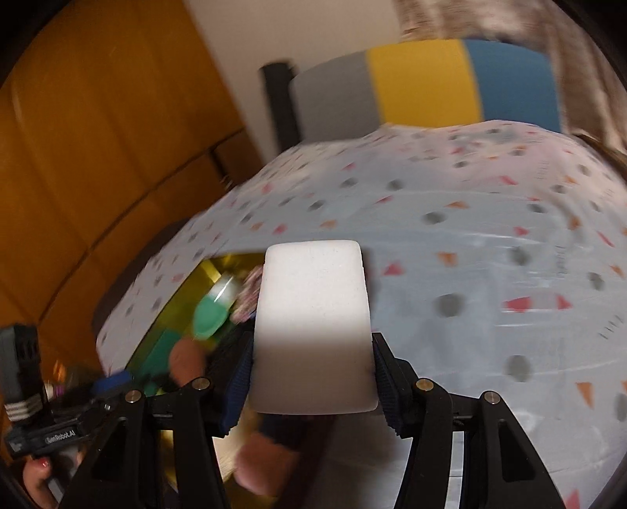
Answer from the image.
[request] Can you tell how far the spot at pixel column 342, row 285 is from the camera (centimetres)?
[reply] 12.4
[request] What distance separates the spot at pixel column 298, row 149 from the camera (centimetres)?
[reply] 82.3
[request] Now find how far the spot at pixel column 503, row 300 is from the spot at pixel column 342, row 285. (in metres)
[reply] 0.201
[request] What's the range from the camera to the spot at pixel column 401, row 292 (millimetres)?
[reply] 250
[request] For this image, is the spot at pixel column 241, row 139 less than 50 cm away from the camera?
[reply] No.
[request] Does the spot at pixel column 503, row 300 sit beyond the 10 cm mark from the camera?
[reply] Yes.
